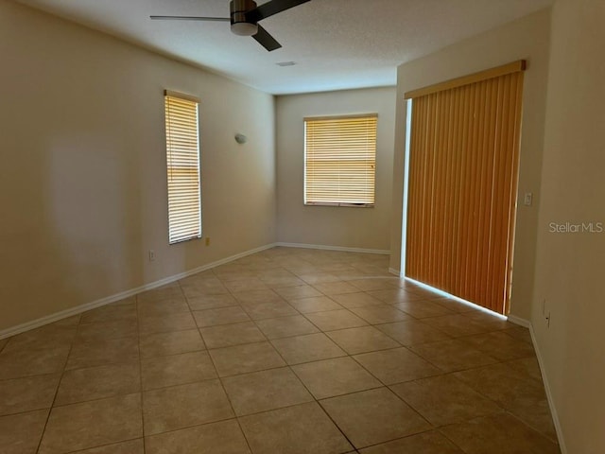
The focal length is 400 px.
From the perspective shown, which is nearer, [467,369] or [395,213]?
[467,369]

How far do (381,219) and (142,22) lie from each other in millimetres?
4446

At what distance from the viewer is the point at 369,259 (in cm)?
627

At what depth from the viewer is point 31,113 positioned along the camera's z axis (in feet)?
10.9

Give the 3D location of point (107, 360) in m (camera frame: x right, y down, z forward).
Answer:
(-1.38, 0.95, 2.83)

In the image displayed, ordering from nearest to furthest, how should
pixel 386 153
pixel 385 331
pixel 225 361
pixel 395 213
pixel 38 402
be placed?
pixel 38 402, pixel 225 361, pixel 385 331, pixel 395 213, pixel 386 153

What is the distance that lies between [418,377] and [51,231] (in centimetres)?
325

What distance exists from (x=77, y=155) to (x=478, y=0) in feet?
12.0

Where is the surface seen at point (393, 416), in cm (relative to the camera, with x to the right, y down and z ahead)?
(50, 104, 218)

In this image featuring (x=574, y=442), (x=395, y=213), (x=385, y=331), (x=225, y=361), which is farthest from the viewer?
(x=395, y=213)

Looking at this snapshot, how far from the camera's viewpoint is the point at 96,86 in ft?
12.6

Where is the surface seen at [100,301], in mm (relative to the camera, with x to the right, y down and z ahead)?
(-2030, 746, 4008)

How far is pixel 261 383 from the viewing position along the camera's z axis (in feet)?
8.28

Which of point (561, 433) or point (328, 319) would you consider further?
point (328, 319)

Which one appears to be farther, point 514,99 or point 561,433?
point 514,99

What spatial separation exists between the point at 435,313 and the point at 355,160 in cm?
351

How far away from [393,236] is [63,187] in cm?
377

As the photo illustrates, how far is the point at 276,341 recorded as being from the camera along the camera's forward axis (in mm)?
3156

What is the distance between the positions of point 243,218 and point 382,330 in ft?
11.6

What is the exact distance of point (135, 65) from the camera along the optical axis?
4246 mm

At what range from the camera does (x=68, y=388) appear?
2.46 metres

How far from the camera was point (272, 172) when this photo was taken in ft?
23.6

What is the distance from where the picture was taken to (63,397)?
2.35 metres
